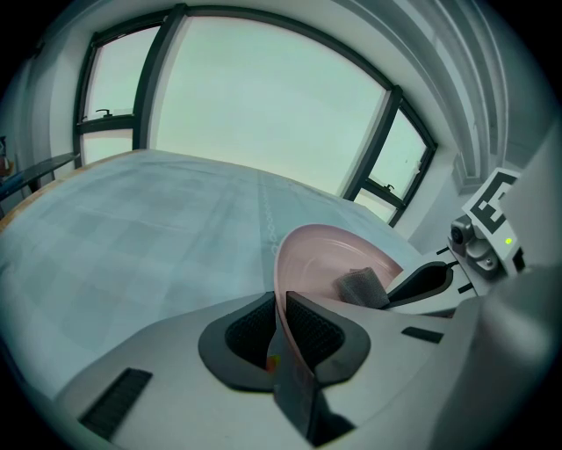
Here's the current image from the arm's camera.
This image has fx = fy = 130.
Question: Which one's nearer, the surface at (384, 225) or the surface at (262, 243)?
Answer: the surface at (262, 243)

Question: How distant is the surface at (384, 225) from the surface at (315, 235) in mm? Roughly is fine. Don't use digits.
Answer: five hundred ninety-three millimetres

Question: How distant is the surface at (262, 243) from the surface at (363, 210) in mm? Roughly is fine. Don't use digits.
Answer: six hundred eighty-four millimetres

